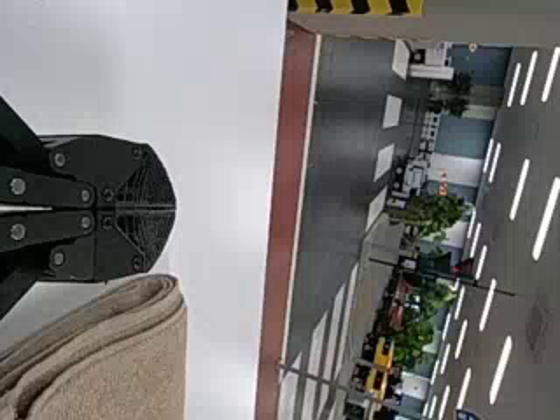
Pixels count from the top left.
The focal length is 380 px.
Query: I'm checking: pixel x=363, y=186 further than 11 metres from the camera?
Result: No.
Query: Distance from pixel x=539, y=377 to pixel x=238, y=49, in m?
Result: Going straight from pixel x=238, y=49 to pixel x=539, y=377 covers 5.64 metres.
Query: pixel x=284, y=70 further from lens than pixel x=238, y=49
Result: Yes.
Query: Is the camera more than 0.6 metres away from pixel x=233, y=226?
Result: No.
